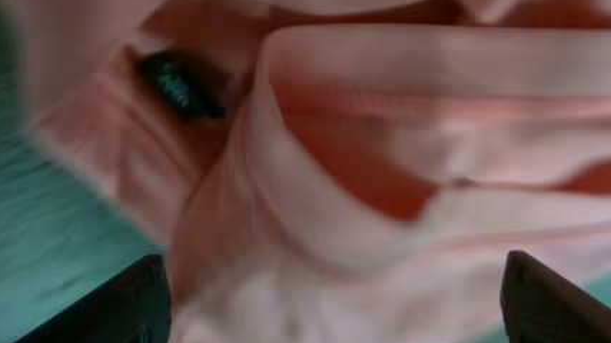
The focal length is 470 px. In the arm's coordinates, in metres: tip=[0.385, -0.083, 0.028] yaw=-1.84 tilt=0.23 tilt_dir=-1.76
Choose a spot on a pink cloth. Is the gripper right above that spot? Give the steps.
Pink cloth: at (491, 25)
Spot straight below the gripper: (334, 277)
Offset right in the picture ≈ 0.039 m
Offset up in the picture ≈ 0.046 m
Picture right, in the arm's axes = (cos(yaw), sin(yaw)) = (cos(-1.84), sin(-1.84)) = (-0.266, -0.964)
Picture up, in the arm's axes = (-sin(yaw), cos(yaw)) = (0.964, -0.266)
Move = offset right * picture right + offset up * picture up = 0.039 * (-0.266, -0.964) + 0.046 * (0.964, -0.266) = (0.034, -0.050) m
Target = tip + move = (0.385, -0.083) + (0.034, -0.050) = (0.419, -0.133) m
Distance to move = sqrt(0.034^2 + (-0.050)^2) = 0.060 m
Lined up (within 0.02 m)? 0.060 >= 0.02, so no
